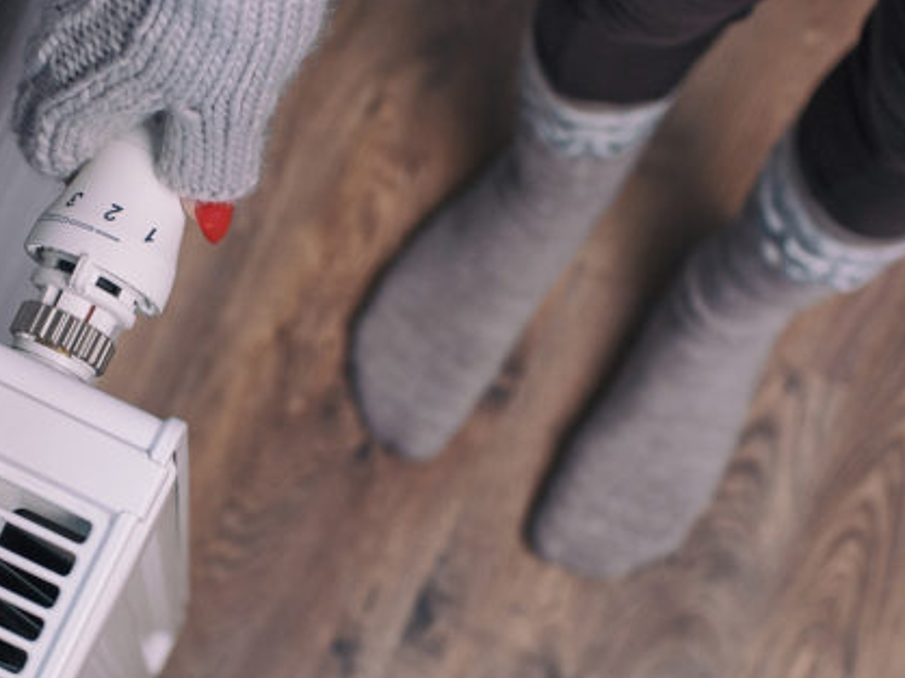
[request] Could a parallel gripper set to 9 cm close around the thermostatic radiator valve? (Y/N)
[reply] Y
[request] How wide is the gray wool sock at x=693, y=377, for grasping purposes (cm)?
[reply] 7.4 cm
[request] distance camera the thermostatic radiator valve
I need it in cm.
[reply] 54.6 cm
